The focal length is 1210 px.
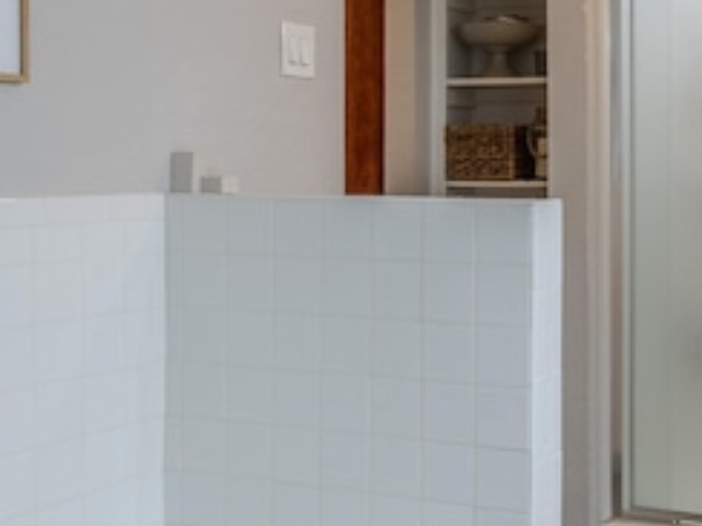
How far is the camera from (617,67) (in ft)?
11.5

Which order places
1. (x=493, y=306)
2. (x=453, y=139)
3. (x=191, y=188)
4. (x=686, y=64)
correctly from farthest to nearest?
(x=453, y=139) → (x=686, y=64) → (x=191, y=188) → (x=493, y=306)

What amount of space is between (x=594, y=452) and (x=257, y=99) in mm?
1511

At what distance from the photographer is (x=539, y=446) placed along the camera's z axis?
2.20 m

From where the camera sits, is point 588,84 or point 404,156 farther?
point 404,156

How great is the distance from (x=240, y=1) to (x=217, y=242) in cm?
59

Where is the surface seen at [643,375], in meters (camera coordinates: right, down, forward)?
(0.86, 0.34, 3.53)

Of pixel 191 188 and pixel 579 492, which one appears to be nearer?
pixel 191 188

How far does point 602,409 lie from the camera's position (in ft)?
11.7

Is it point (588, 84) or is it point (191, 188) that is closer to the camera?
point (191, 188)

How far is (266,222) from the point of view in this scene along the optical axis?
244 centimetres

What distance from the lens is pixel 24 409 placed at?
7.49ft

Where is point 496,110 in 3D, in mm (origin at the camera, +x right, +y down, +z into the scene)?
(522, -551, 4356)

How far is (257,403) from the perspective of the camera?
248cm

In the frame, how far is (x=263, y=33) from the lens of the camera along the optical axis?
2.82m

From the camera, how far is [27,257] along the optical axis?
2.26 m

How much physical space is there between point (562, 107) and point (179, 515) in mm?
1647

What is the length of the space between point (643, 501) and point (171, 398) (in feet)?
5.33

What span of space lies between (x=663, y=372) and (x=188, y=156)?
1.63 metres

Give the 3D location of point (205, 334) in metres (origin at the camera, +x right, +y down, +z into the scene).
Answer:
(-0.28, 0.14, 2.53)

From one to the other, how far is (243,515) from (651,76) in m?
1.77

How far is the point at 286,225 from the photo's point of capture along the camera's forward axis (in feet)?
7.91

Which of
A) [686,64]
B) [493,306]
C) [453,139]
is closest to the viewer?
[493,306]
